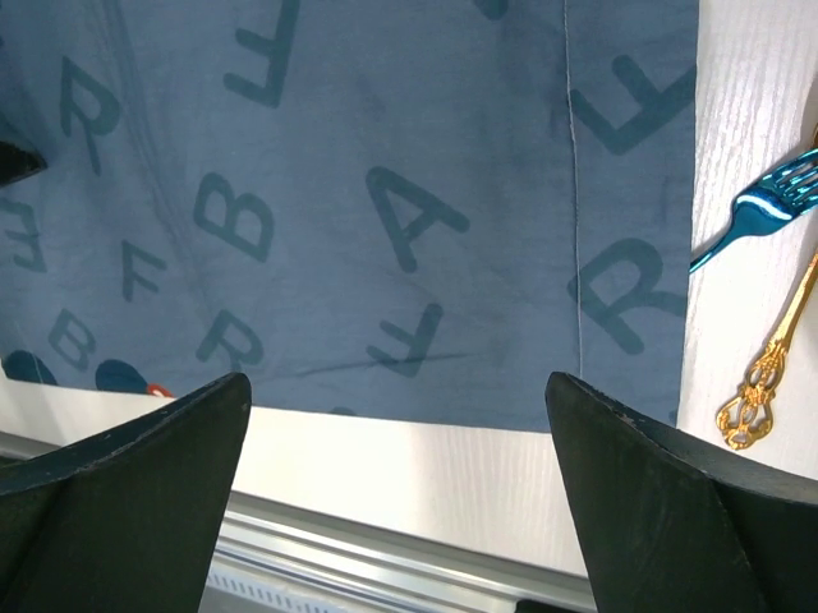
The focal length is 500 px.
If the robot shifts sideways to the camera's left, does it go toward or away from the gold handle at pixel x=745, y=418? away from
To approach the gold handle from its side facing toward the gripper, should you come in from the right or left, in the camera's view? left
